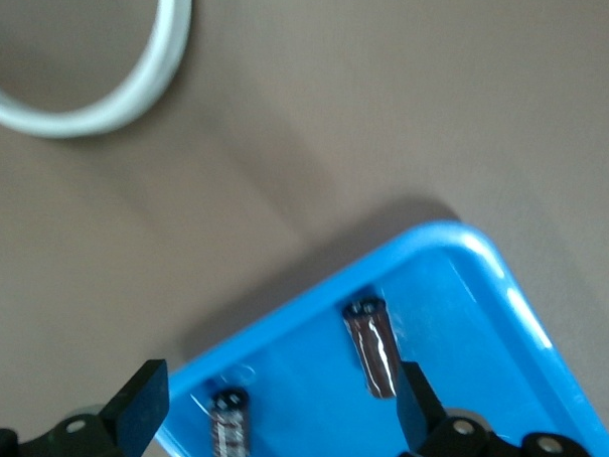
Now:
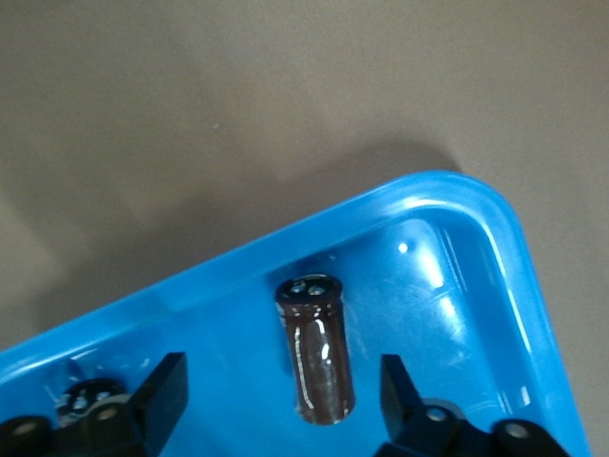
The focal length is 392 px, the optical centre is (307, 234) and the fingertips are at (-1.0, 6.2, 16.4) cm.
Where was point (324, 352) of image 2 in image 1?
[380, 349]
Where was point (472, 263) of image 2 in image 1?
[476, 279]
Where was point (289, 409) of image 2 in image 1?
[362, 392]
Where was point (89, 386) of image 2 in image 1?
[223, 392]
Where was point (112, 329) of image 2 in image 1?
[232, 354]
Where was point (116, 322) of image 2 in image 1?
[234, 349]
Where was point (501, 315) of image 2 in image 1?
[506, 318]
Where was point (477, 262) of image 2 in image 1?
[478, 279]
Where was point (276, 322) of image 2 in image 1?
[345, 332]
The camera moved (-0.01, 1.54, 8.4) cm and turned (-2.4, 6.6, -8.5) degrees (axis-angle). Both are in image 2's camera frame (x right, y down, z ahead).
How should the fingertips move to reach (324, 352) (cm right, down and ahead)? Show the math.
In image 1: (380, 349)
Lens distortion: small
With the camera's turn undone = (380, 349) rotated by (2.4, -6.6, 8.5) degrees = (318, 336)
Shift in y = 336 - 352 = -16 px
Pixels from centre = 336 - 234 = 102 px
Depth = (focal length * move down - pixels from centre * move ahead) / shift = (392 * 1.54 - 102 * 8.4) / (-16) = (603.68 - 856.8) / (-16) = -253.12 / (-16) = 15.8 cm
Right of the camera = (x - centre x) * depth / focal length = (324 - 307) * 15.8 / 392 = 0.7 cm
Down from the camera = (y - centre y) * depth / focal length = (352 - 234) * 15.8 / 392 = 4.8 cm
Offset = (right, down, depth) - fingertips = (0.7, 4.8, 15.8) - (-1.0, 6.2, 16.4) = (1.7, -1.4, -0.6) cm
Between the fingers? maybe
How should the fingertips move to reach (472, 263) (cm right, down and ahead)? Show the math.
In image 1: (476, 279)
Lens distortion: small
With the camera's turn undone = (476, 279) rotated by (2.4, -6.6, 8.5) degrees = (417, 281)
Shift in x = 417 - 472 = -55 px
Pixels from centre = 417 - 307 = 110 px
Depth = (focal length * move right - pixels from centre * move ahead) / shift = (392 * (-0.01) - 110 * 8.4) / (-55) = (-3.92 - 924) / (-55) = -927.92 / (-55) = 16.9 cm
Right of the camera = (x - centre x) * depth / focal length = (472 - 307) * 16.9 / 392 = 7.1 cm
Down from the camera = (y - centre y) * depth / focal length = (263 - 234) * 16.9 / 392 = 1.3 cm
Offset = (right, down, depth) - fingertips = (7.1, 1.3, 16.9) - (-1.0, 6.2, 16.4) = (8.1, -4.9, 0.5) cm
Between the fingers? no
